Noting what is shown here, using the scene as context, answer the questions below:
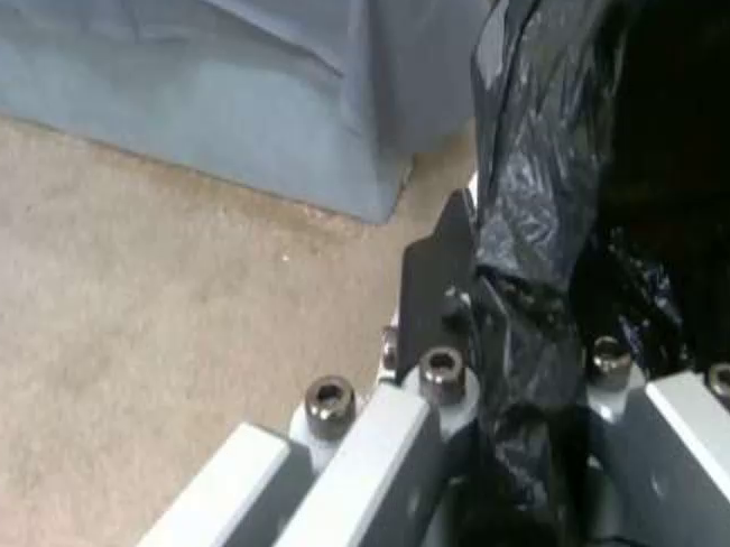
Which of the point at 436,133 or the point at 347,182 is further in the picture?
the point at 347,182

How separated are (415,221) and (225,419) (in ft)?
0.784

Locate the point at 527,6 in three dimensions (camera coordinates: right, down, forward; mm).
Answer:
(38, -47, 124)

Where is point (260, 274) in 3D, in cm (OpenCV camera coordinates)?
(-10.8, 0.0, 59.0)

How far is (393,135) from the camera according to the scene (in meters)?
0.467

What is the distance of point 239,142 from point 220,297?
12.3 centimetres

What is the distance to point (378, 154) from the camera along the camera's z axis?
1.586ft

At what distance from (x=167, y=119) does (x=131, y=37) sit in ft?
0.406

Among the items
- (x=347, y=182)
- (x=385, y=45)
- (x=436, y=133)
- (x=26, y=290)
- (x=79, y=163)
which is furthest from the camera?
(x=79, y=163)

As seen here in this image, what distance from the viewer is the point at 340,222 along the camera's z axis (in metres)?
0.599

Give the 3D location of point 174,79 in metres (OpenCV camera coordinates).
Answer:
(-0.189, -0.146, 0.560)

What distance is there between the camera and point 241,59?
19.62 inches

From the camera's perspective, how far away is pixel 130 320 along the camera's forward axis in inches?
23.44

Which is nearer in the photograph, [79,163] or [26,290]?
[26,290]

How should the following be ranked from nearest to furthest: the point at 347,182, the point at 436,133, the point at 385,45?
the point at 385,45 → the point at 436,133 → the point at 347,182

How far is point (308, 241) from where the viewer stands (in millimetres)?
597

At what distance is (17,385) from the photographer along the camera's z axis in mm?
586

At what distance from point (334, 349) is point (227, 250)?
0.162 metres

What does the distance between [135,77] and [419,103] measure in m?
0.321

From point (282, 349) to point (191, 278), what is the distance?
131 mm

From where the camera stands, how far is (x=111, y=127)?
68.1 centimetres

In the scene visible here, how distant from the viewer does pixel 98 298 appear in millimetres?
616

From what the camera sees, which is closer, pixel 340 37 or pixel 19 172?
pixel 340 37
